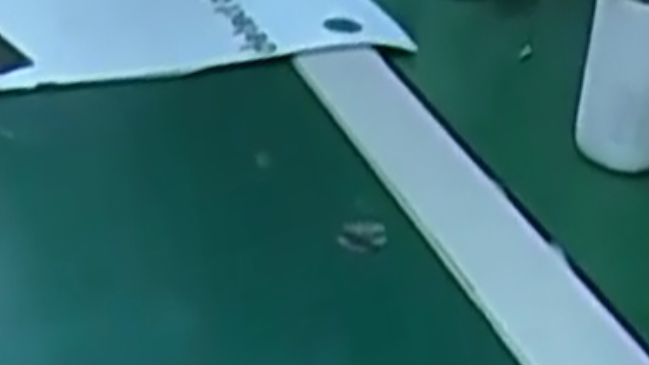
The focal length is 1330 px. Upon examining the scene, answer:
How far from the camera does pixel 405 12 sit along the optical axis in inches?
30.68

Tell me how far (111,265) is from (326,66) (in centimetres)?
21.5

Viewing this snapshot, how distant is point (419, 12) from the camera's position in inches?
30.02

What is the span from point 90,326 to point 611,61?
0.239 metres

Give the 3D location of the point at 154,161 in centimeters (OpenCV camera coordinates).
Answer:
(-6.8, -0.8, 53.0)

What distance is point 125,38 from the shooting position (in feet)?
2.519

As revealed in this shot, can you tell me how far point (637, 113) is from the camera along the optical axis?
545mm

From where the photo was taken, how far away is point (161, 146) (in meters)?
0.545

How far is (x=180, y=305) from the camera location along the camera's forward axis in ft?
1.466

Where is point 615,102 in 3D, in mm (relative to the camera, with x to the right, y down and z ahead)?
(117, -32, 550)

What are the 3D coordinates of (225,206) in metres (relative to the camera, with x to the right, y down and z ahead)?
(-0.038, 0.009, 0.508)

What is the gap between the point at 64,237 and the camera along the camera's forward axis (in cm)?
47.5

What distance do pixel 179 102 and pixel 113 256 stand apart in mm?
139

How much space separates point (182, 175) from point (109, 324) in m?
0.096

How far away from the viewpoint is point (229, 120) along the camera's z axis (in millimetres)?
575

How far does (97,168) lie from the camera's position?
20.46 inches
